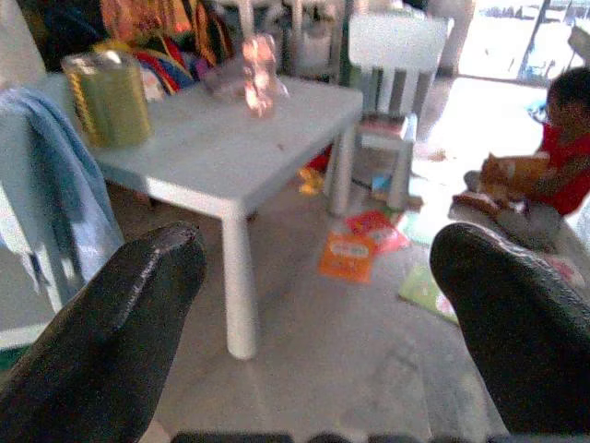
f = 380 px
Estimate the camera's range to the surface at <380, 198>.

Approximately 138.5 centimeters

How much distance separates the camera from the blue cloth? (Use unknown if it's out of view.)

Approximately 58.1 centimeters

